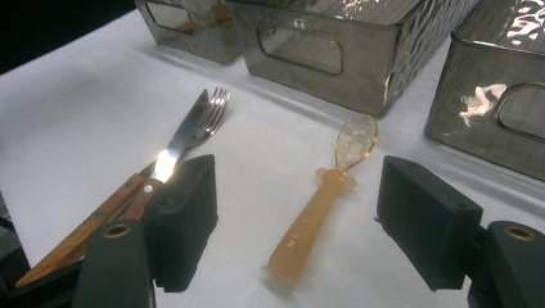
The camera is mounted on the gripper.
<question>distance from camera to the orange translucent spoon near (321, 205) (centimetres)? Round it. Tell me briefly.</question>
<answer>17 centimeters from the camera.</answer>
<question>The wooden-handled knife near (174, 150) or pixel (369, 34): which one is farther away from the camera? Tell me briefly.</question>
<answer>The wooden-handled knife near (174, 150) is farther.</answer>
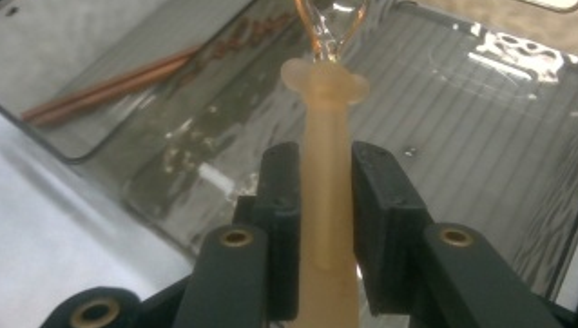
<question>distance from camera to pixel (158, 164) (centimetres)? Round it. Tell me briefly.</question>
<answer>17 centimeters from the camera.</answer>
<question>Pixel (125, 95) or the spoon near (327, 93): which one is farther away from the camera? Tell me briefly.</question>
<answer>Pixel (125, 95) is farther.</answer>
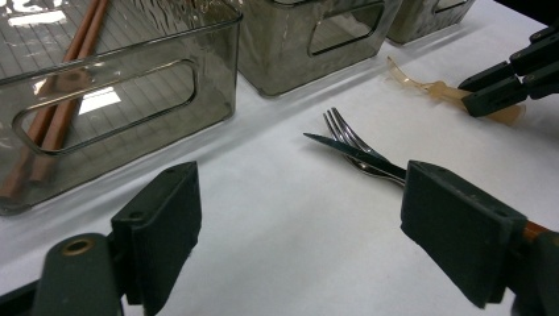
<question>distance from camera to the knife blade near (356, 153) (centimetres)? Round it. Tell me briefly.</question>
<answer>20 centimeters from the camera.</answer>
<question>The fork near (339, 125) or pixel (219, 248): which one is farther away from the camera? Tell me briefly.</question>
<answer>The fork near (339, 125) is farther.</answer>
